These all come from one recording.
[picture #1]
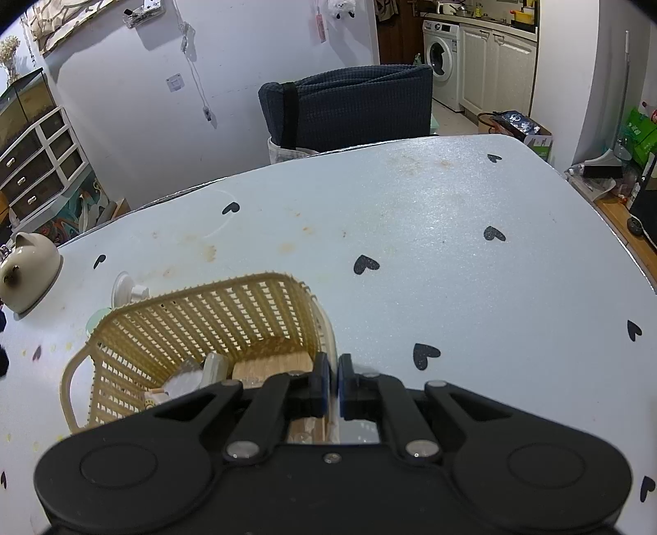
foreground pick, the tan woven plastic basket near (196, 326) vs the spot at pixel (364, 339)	The tan woven plastic basket near (196, 326).
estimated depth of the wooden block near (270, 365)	233 millimeters.
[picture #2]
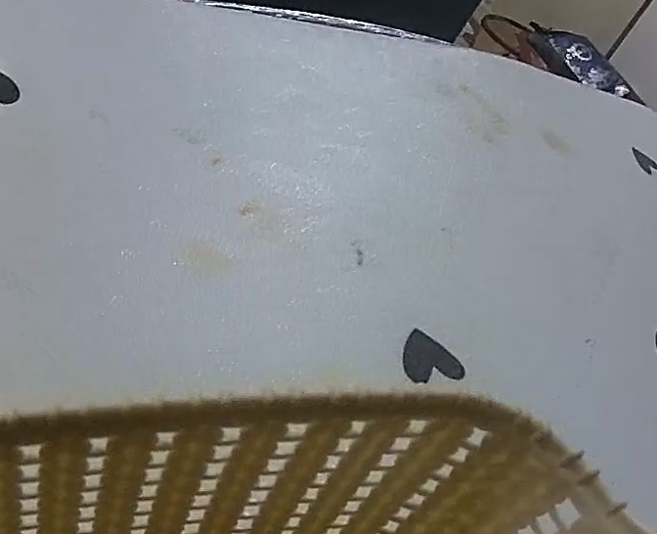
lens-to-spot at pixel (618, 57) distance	1810 millimeters.
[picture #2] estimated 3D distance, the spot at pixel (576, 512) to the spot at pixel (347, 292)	161 millimeters.
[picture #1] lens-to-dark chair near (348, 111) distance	561 millimeters.
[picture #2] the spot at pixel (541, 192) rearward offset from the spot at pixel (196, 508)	261 millimeters.
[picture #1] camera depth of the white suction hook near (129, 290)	306 millimeters.
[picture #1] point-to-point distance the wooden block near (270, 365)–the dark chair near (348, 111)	542 millimeters.
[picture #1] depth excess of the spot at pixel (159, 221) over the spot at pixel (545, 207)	97 millimeters.
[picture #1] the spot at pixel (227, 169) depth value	1060 millimeters.
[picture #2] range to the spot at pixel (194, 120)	330 millimeters.
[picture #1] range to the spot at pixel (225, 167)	1048 millimeters.
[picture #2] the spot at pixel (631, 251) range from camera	401 millimeters.
